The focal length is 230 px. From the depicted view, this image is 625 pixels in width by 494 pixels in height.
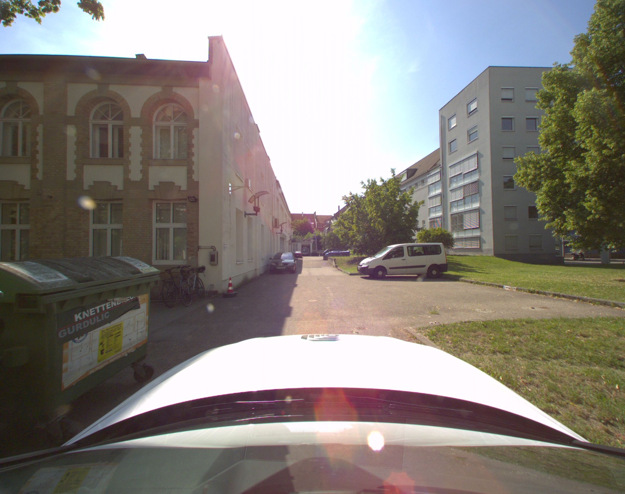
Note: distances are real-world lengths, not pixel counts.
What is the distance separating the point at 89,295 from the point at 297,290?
6.87 meters

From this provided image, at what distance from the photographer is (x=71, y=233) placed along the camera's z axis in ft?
25.8

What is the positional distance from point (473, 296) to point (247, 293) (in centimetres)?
719

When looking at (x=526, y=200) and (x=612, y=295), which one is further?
(x=526, y=200)

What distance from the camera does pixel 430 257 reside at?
41.9ft

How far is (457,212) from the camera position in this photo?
2868 cm

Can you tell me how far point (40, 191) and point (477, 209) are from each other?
107 ft

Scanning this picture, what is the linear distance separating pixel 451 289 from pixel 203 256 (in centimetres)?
890

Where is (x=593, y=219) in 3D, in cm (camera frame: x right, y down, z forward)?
(1140, -107, 965)

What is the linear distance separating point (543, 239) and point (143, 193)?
3364cm

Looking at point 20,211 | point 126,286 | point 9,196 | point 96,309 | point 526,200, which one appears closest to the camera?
point 96,309

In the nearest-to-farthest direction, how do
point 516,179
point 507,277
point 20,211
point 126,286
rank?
1. point 126,286
2. point 20,211
3. point 507,277
4. point 516,179

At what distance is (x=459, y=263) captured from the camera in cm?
1815

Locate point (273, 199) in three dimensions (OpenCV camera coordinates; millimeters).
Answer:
(-4128, -4374, 22423)

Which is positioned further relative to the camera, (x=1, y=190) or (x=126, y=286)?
(x=1, y=190)

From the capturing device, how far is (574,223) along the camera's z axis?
34.5ft

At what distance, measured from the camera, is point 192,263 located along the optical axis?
26.4 feet

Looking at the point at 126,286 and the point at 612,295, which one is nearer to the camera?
the point at 126,286

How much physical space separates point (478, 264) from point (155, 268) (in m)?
21.2

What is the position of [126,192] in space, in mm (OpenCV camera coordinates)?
(-6452, -1794, 7938)

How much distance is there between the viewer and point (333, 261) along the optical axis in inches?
909

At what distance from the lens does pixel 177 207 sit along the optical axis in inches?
342

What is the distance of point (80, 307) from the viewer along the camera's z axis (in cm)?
195
